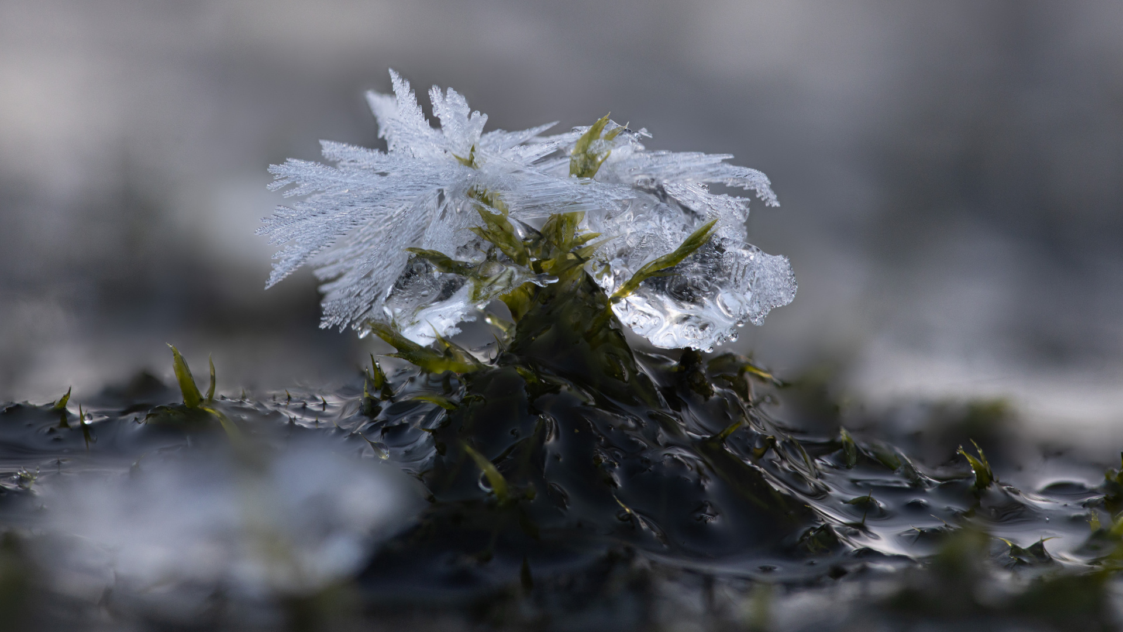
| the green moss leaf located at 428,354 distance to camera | 0.03 metres |
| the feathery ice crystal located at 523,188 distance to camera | 0.03 metres |
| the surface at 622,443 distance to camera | 0.03 metres |
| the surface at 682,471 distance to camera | 0.03 metres |
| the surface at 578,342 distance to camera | 0.03 metres |
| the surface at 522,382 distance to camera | 0.03 metres |
